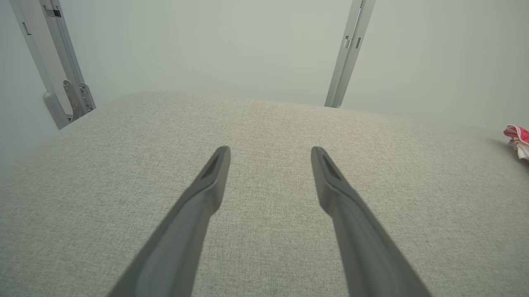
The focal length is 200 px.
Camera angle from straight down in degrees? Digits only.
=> 50
